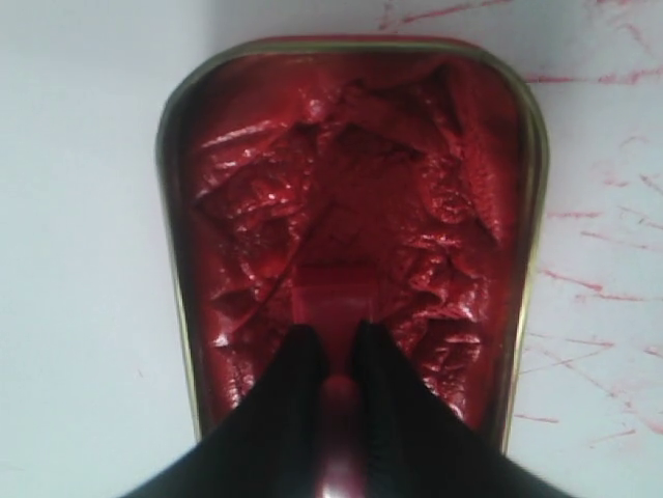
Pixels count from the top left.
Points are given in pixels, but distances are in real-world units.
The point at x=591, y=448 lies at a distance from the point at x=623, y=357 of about 3.9 cm.
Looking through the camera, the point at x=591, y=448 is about 17.1 cm away.
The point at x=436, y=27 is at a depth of 11.9 cm.
